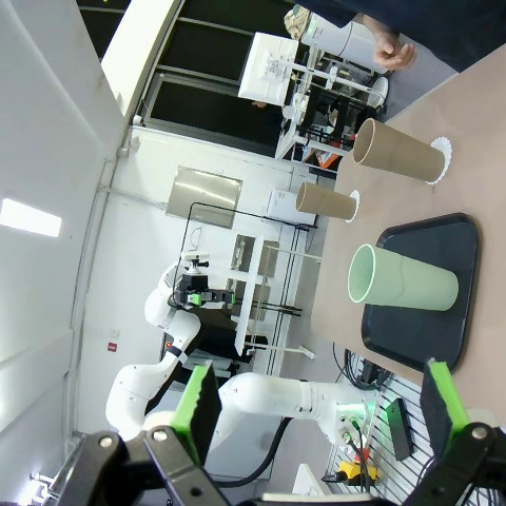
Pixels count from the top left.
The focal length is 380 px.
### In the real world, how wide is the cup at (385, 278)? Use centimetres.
About 7.0 cm

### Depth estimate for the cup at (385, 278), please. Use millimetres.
About 510 mm

